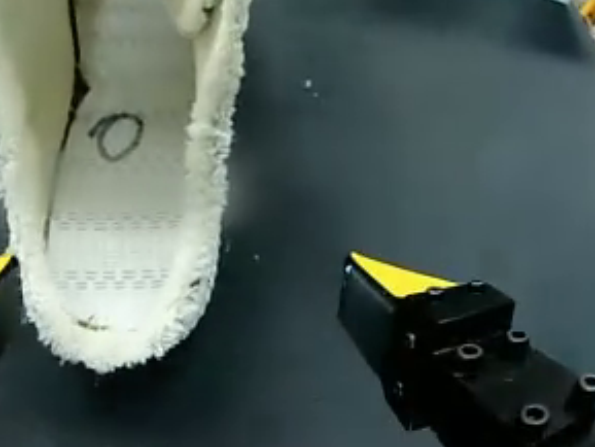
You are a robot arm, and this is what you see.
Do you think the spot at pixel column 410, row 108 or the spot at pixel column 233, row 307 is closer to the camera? The spot at pixel column 233, row 307.
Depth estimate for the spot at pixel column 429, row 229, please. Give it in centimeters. Roughly 22.1 cm.
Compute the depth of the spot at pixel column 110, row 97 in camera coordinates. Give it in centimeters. Roughly 17.5 cm.
